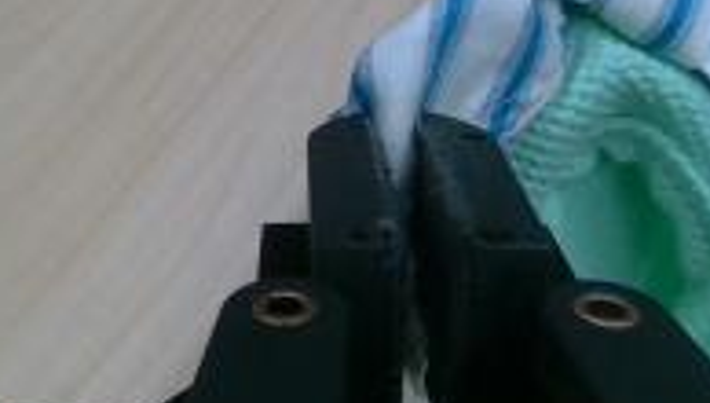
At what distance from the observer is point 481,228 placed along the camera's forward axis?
0.077 m

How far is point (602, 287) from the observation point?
0.247 ft

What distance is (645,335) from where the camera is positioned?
0.069 m

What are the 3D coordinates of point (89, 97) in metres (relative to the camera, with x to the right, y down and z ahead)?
(-0.103, -0.041, 0.303)

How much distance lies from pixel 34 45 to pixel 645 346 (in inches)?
12.16

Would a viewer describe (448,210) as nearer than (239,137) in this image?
Yes

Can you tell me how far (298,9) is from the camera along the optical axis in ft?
1.018

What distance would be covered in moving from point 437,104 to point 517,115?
0.036ft

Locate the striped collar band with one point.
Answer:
[430,67]

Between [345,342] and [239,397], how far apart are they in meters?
0.011

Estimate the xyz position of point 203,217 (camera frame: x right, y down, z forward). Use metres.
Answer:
(-0.052, 0.005, 0.270)

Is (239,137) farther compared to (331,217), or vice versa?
(239,137)

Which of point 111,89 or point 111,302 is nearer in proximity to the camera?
point 111,302

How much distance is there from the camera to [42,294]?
0.264 metres

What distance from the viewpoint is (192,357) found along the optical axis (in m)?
0.246

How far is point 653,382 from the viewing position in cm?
6.3

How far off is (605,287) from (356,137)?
1.40 inches

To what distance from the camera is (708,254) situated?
123mm
